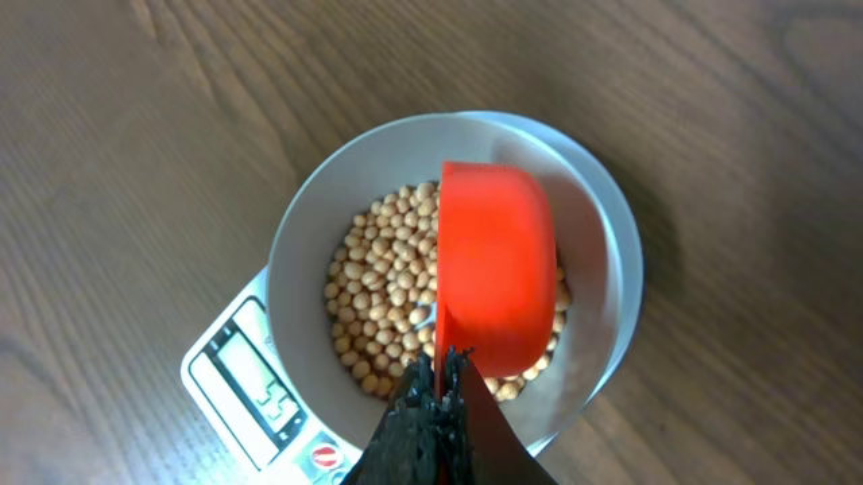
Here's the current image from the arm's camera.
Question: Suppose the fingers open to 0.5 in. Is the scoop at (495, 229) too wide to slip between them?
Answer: Yes

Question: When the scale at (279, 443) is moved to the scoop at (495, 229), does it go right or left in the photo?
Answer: Right

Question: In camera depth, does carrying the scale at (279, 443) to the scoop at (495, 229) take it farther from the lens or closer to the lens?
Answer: Closer

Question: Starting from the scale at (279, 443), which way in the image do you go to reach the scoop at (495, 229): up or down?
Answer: Up

